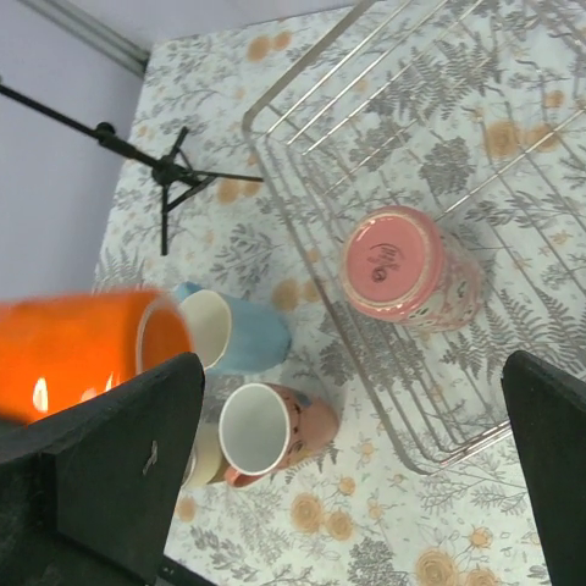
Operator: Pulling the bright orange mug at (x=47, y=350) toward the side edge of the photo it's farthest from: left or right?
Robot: Right.
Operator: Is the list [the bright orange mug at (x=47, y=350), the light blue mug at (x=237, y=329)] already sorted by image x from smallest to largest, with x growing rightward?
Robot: Yes.
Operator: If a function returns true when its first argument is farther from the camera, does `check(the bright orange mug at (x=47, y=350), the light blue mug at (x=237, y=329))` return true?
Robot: No.
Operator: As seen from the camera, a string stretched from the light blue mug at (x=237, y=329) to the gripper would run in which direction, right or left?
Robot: Right.
